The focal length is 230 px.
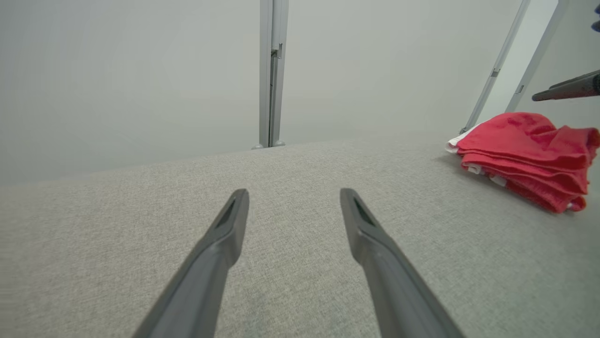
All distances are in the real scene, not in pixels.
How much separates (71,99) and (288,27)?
48.7 cm

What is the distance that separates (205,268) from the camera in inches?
2.57

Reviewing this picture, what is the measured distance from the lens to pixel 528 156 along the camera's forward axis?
28.3 cm

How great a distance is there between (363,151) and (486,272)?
22.5cm

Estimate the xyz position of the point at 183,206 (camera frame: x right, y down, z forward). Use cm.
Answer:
(-11.4, 4.1, 22.7)

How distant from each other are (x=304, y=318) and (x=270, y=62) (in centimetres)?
57.6

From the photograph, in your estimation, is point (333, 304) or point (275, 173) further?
point (275, 173)

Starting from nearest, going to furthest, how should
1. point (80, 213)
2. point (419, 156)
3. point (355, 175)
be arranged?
point (80, 213), point (355, 175), point (419, 156)

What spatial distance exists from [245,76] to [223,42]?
0.088m

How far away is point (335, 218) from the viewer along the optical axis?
225 millimetres

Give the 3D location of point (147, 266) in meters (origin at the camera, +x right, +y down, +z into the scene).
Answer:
(-0.110, 0.074, 0.166)

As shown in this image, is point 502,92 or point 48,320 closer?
point 48,320

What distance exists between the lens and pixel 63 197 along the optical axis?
0.229 meters

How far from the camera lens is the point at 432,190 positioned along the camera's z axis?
28.8 cm

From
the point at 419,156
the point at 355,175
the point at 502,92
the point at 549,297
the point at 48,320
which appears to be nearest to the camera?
the point at 48,320

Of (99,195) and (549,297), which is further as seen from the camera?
(99,195)

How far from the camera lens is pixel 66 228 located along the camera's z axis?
0.193 meters

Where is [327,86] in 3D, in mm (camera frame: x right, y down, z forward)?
(88, -234, 698)

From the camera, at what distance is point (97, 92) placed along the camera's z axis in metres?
0.443

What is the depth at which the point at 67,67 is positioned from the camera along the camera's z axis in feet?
1.324

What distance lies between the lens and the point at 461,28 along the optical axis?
2.484ft

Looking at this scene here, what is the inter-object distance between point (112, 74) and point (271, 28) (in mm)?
354

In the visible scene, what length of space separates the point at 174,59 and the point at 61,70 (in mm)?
196
